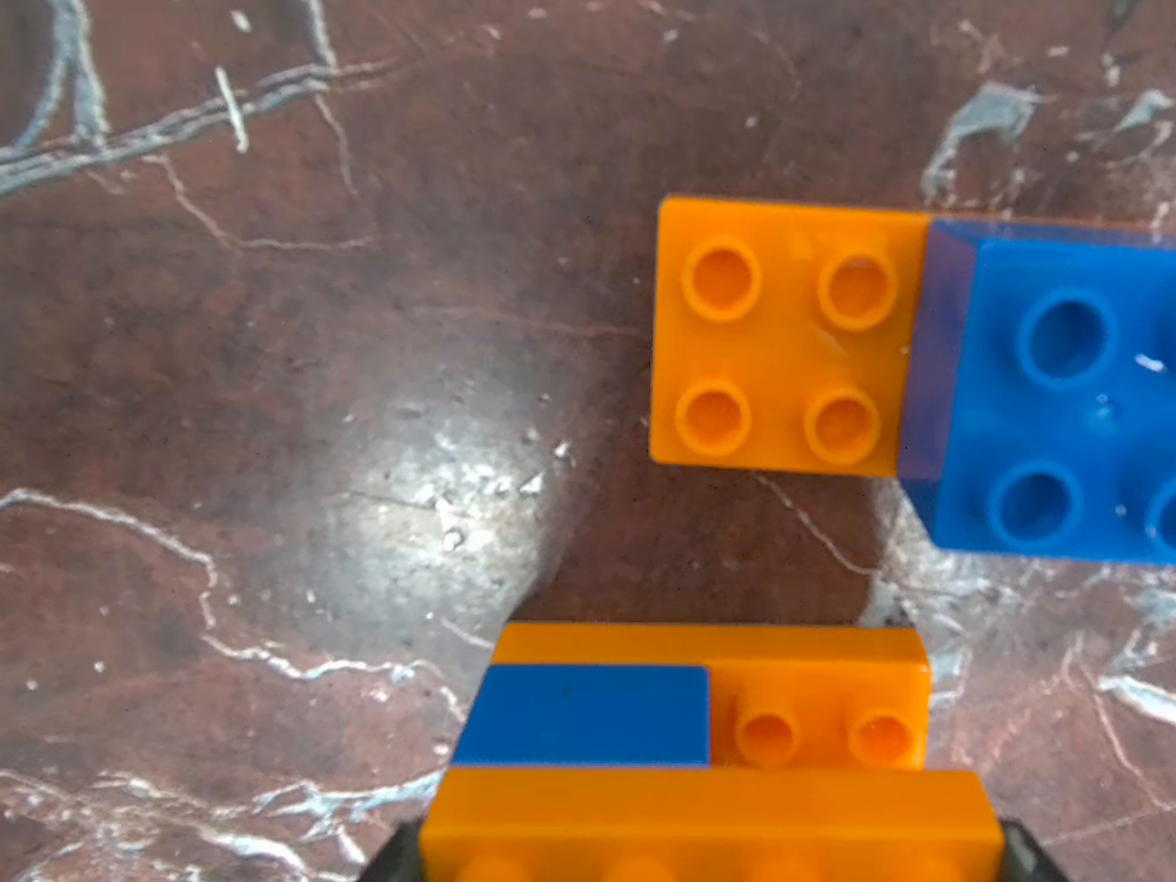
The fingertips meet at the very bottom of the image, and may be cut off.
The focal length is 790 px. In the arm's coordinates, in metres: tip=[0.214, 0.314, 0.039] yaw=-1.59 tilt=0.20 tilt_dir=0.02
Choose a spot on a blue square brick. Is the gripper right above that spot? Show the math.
Blue square brick: pixel (554, 716)
Where the gripper would land: (709, 860)
Offset right in the image ≈ -0.020 m
Offset up in the image ≈ 0.012 m
Image right, in the arm's axes = (cos(yaw), sin(yaw)) = (cos(-1.59), sin(-1.59)) = (-0.019, -1.000)
Image up, in the arm's axes = (-sin(yaw), cos(yaw)) = (1.000, -0.019)
Move = offset right · image right + offset up · image up = -0.020 · (-0.019, -1.000) + 0.012 · (1.000, -0.019) = (0.012, 0.020) m
New position = tip + move = (0.214, 0.314) + (0.012, 0.020) = (0.226, 0.334) m
Length of the move = √(0.012² + 0.020²) = 0.023 m
Lined up (within 0.02 m)? 0.023 ≥ 0.02, so no
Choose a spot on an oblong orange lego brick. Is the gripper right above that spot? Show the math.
Oblong orange lego brick: pixel (813, 692)
Where the gripper would land: (709, 860)
Offset right in the image ≈ 0.014 m
Offset up in the image ≈ 0.008 m
Image right, in the arm's axes = (cos(yaw), sin(yaw)) = (cos(-1.59), sin(-1.59)) = (-0.019, -1.000)
Image up, in the arm's axes = (-sin(yaw), cos(yaw)) = (1.000, -0.019)
Move = offset right · image right + offset up · image up = 0.014 · (-0.019, -1.000) + 0.008 · (1.000, -0.019) = (0.008, -0.014) m
New position = tip + move = (0.214, 0.314) + (0.008, -0.014) = (0.222, 0.300) m
Length of the move = √(0.008² + (-0.014)²) = 0.016 m
Lined up (within 0.02 m)? 0.016 < 0.02, so yes
